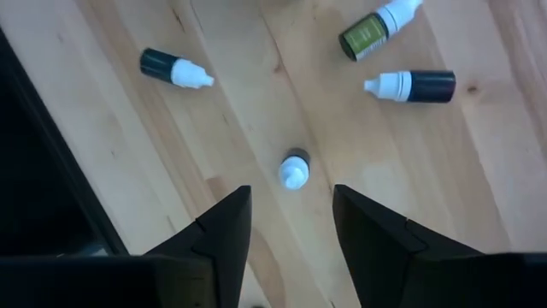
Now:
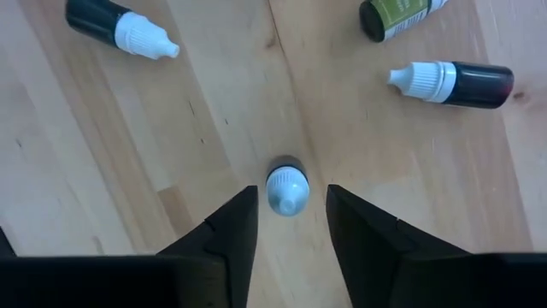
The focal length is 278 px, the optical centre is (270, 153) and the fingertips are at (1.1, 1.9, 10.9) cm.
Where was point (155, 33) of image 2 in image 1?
[197, 71]
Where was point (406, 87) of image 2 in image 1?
[377, 92]
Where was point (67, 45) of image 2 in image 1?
[139, 84]
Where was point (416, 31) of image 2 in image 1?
[385, 49]
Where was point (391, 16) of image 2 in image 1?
[359, 44]
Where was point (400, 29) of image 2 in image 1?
[368, 52]
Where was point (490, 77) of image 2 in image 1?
[438, 80]
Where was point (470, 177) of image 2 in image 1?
[439, 156]
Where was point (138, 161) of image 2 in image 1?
[191, 160]
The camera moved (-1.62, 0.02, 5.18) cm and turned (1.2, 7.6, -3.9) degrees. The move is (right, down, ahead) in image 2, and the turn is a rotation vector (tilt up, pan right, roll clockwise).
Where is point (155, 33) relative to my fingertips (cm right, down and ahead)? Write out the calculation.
In image 1: (197, 71)
Lens distortion: small
With the camera's turn undone = (197, 71) rotated by (-1.2, -7.6, 3.9) degrees = (162, 68)
Shift in y = 68 − 33 = 35 px
Pixels from centre = 68 − 153 = -85 px
Depth = (focal length × move down − pixels from centre × move ahead) ÷ shift = (278 × 0.02 − (-85) × 5.18) ÷ 35 = (5.56 − (-440.3)) ÷ 35 = 445.86 ÷ 35 = 12.7 cm
Right of the camera = (x − centre x) × depth ÷ focal length = (155 − 270) × 12.7 ÷ 278 = -5.3 cm
Down from the camera = (y − centre y) × depth ÷ focal length = (33 − 153) × 12.7 ÷ 278 = -5.5 cm
From the fingertips = (right, down, depth) − fingertips = (-5.3, -5.5, 12.7) − (1.1, 1.9, 10.9) = (-6.4, -7.4, 1.8) cm
Between the fingers? no
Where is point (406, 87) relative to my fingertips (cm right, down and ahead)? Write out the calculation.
In image 1: (377, 92)
Lens distortion: small
With the camera's turn undone = (377, 92) rotated by (-1.2, -7.6, 3.9) degrees = (340, 106)
Shift in x = 340 − 406 = -66 px
Pixels from centre = 340 − 270 = 70 px
Depth = (focal length × move right − pixels from centre × move ahead) ÷ shift = (278 × (-1.62) − 70 × 5.18) ÷ (-66) = (-450.36 − 362.6) ÷ (-66) = -812.96 ÷ (-66) = 12.3 cm
Right of the camera = (x − centre x) × depth ÷ focal length = (406 − 270) × 12.3 ÷ 278 = 6.0 cm
Down from the camera = (y − centre y) × depth ÷ focal length = (87 − 153) × 12.3 ÷ 278 = -2.9 cm
From the fingertips = (right, down, depth) − fingertips = (6.0, -2.9, 12.3) − (1.1, 1.9, 10.9) = (4.9, -4.8, 1.4) cm
Between the fingers? no
